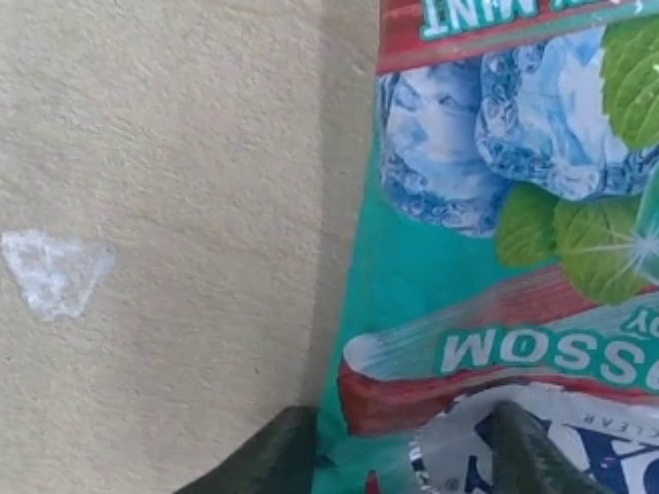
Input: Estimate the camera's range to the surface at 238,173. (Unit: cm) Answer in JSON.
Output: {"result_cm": 13.5}
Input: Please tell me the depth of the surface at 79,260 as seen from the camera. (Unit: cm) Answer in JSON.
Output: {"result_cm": 13.8}
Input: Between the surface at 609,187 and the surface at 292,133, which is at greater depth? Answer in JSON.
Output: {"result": "surface at 292,133"}
